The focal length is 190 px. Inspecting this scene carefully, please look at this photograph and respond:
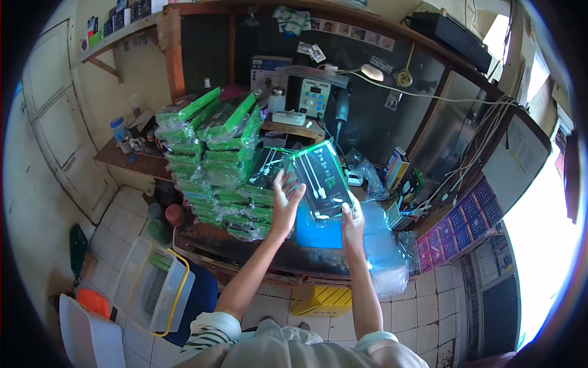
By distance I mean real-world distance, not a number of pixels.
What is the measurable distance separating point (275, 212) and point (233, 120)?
21.7 cm

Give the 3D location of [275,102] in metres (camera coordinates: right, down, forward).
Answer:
(-0.050, -0.231, 0.546)

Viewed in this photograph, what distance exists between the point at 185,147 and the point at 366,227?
2.175 ft

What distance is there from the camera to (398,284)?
0.513 metres

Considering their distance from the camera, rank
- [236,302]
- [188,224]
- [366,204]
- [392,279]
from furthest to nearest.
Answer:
[366,204] → [188,224] → [392,279] → [236,302]

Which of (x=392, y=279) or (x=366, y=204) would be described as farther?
(x=366, y=204)

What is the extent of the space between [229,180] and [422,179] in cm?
74.6

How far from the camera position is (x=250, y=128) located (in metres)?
0.407

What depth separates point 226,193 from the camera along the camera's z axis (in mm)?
515

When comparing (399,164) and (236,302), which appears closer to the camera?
(236,302)

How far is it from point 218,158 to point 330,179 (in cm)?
25.9

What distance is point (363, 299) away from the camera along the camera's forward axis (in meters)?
0.324

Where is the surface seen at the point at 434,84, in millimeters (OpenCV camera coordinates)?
(597, -389, 544)

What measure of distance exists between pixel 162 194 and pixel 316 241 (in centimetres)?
131.0

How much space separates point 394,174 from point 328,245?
46.7 cm

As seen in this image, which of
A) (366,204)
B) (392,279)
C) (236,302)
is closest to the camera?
(236,302)

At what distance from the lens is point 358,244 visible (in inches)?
14.50

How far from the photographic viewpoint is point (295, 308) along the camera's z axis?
0.973 m

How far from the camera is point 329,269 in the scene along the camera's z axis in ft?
1.802

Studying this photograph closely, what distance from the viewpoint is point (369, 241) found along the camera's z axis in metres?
0.627

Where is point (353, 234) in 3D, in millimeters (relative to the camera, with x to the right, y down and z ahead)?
(129, 121, 371)

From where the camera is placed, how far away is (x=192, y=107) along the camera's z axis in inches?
14.15

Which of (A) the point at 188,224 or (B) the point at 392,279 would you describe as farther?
(A) the point at 188,224
